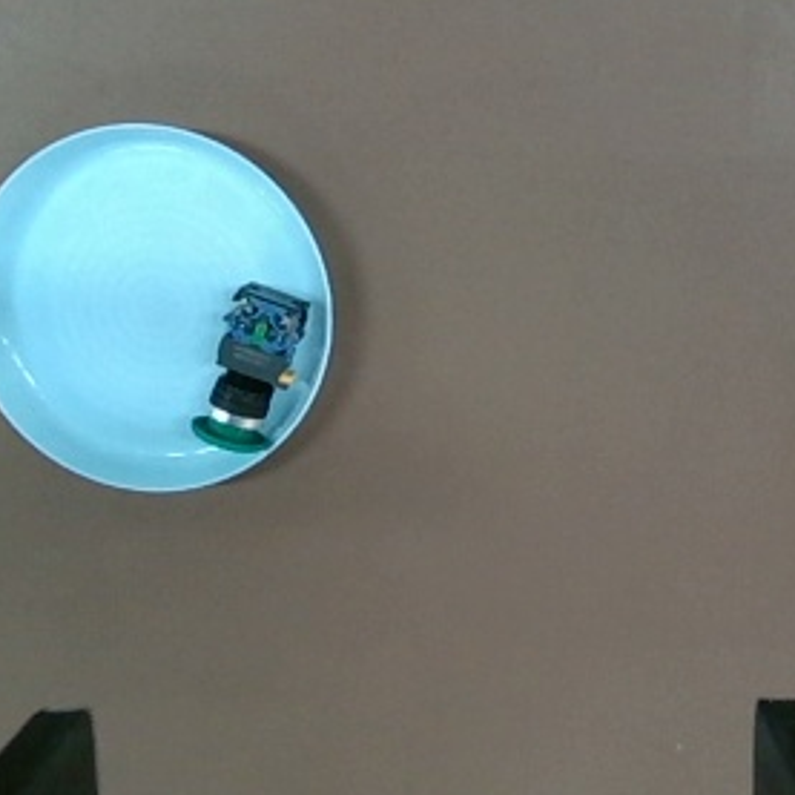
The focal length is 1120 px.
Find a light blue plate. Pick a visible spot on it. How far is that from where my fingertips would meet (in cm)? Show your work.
Where the fingertips would meet: at (433, 723), depth: about 16.4 cm
Light blue plate: at (113, 248), depth: about 55.9 cm
Ahead = object depth - fingertip depth = 55.9 - 16.4 = 39.5 cm
Right of the fingertips: about -18.6 cm
Down from the fingertips: about -9.0 cm
Distance = sqrt(ahead^2 + right^2 + down^2) = sqrt(39.5^2 + (-18.6)^2 + (-9.0)^2) = 44.6 cm
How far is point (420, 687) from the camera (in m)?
0.59
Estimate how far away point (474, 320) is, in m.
0.56
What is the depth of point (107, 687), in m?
0.60
